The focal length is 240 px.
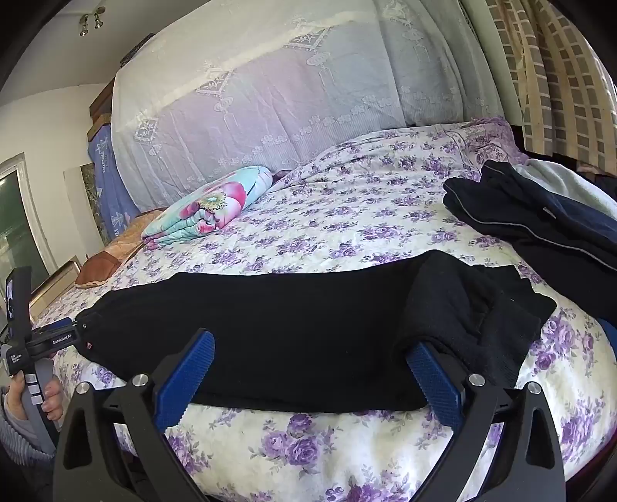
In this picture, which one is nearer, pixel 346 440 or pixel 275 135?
pixel 346 440

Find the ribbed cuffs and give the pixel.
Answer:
(528, 327)

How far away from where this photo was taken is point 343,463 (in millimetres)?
113

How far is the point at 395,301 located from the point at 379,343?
5.4 centimetres

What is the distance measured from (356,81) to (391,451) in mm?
973

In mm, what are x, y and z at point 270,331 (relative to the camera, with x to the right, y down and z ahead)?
(-40, 70, 237)

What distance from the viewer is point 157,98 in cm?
79.9

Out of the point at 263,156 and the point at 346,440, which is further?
the point at 263,156

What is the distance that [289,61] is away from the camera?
0.698 meters

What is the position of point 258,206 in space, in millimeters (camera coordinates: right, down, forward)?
(-185, -210, 836)

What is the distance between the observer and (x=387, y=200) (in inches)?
21.30

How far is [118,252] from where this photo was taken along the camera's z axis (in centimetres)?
72.2

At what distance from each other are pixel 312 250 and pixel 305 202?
0.367m

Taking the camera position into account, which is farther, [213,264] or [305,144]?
[305,144]

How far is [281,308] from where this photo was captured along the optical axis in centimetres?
26.7

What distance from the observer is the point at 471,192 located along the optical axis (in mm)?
334

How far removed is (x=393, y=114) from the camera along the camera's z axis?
27.77 inches

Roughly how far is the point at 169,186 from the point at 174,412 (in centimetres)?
131.1
